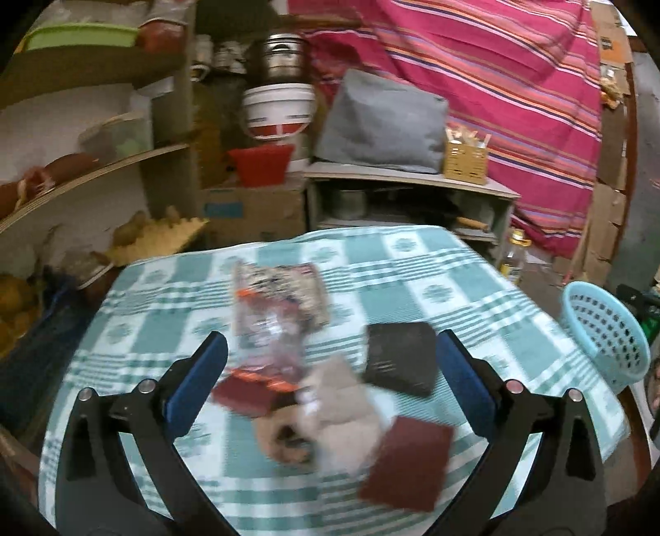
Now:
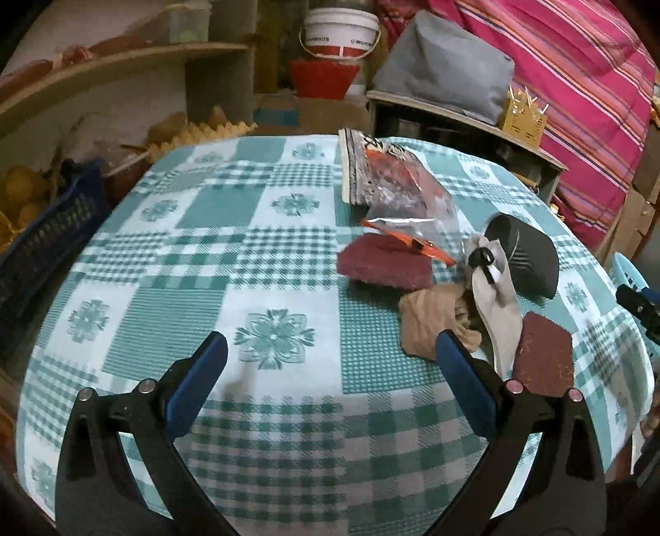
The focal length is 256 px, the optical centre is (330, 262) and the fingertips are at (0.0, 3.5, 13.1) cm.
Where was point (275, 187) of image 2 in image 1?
[200, 311]
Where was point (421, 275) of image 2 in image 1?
[263, 407]
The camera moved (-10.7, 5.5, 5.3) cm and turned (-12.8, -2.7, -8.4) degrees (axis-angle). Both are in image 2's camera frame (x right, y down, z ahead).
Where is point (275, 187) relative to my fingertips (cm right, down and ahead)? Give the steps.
Match in image 1: (200, 311)
Lens distortion: too large to triangulate
Depth ≈ 28.1 cm
Right of the camera ≈ -6.3 cm
Down from the camera ≈ -8.7 cm
Offset = (right, down, depth) - fingertips = (-6.3, -8.7, 28.1) - (0.0, 3.5, 13.1) = (-6.3, -12.2, 15.0) cm
Between the fingers? no
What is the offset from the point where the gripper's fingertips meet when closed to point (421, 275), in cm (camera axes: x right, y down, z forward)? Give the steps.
Match in image 1: (263, 407)
Lens distortion: too large to triangulate
Depth ≈ 13.8 cm
Right of the camera ≈ 5.2 cm
Down from the camera ≈ 0.7 cm
Offset = (right, down, depth) - fingertips = (5.2, 0.7, 13.8) - (0.0, 3.5, 13.1) = (5.2, -2.8, 0.7) cm
Between the fingers? no
